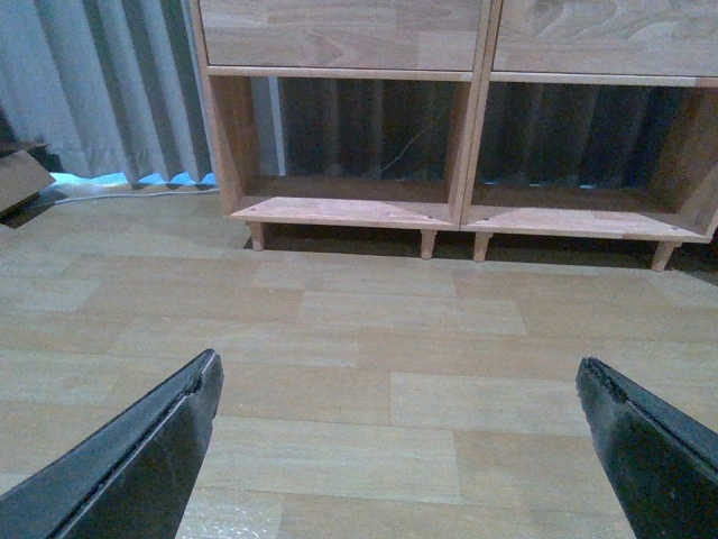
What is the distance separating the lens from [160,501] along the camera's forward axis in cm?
7.8

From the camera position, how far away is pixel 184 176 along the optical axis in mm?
1607

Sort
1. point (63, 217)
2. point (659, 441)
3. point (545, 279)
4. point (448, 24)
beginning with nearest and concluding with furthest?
point (659, 441) → point (448, 24) → point (545, 279) → point (63, 217)

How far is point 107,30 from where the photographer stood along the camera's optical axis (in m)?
1.300

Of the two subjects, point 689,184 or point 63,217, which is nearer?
point 689,184

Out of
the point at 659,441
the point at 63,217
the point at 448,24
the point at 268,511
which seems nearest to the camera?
the point at 659,441

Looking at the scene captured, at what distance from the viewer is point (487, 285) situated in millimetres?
1082

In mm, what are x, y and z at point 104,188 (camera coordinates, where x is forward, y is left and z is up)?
(1587, 905, 313)

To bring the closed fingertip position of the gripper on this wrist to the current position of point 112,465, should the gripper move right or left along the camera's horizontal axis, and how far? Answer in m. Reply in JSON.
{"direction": "left", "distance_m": 0.045}

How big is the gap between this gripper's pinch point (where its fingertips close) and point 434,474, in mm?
628

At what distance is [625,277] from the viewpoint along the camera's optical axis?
3.670 feet

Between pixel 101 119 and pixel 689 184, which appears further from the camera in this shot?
pixel 101 119

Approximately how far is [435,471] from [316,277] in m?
0.568

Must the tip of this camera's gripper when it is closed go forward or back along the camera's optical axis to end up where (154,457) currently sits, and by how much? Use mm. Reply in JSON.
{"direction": "back", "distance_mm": 28}

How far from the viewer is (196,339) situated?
2.969 ft

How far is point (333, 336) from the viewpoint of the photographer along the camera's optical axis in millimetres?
918

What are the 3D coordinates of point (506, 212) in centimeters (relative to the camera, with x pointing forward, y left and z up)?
(118.8, -39.3, 16.7)

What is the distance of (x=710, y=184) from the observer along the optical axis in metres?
1.051

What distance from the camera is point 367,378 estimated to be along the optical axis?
82.0 cm

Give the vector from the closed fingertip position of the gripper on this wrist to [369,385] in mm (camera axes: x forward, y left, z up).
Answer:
(705, -11, -176)

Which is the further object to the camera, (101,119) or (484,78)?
(101,119)

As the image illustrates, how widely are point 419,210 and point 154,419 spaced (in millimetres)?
1160

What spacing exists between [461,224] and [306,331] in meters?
0.481

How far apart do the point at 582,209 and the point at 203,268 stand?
1.020 meters

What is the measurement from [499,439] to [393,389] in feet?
0.640

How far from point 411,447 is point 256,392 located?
285 millimetres

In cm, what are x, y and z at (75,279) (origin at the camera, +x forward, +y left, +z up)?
(109.4, 69.6, -0.8)
